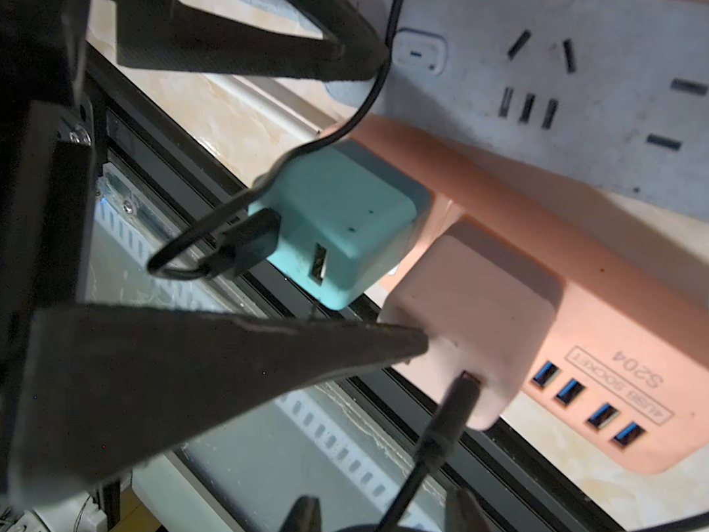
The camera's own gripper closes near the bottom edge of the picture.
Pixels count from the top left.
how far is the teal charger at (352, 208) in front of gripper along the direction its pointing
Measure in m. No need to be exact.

approximately 0.06 m

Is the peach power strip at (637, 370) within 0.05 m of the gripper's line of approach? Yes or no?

no

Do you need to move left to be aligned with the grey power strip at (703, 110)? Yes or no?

no

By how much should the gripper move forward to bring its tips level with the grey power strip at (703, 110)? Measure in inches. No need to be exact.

approximately 2 in

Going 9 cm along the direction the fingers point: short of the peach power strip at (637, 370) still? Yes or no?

no

